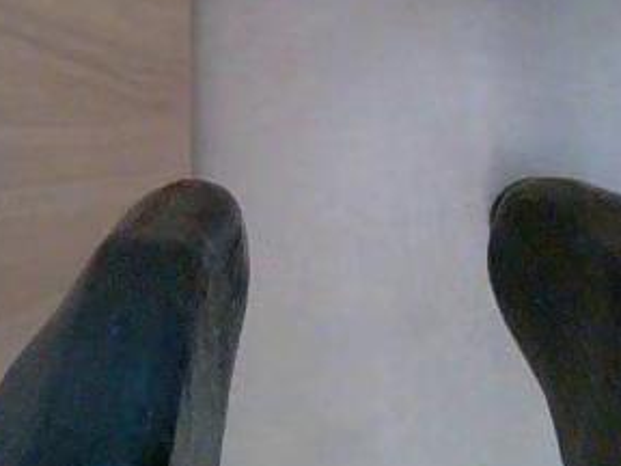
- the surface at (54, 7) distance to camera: 18.2 in
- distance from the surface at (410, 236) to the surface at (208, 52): 8.4 in
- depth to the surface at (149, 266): 2.8 in
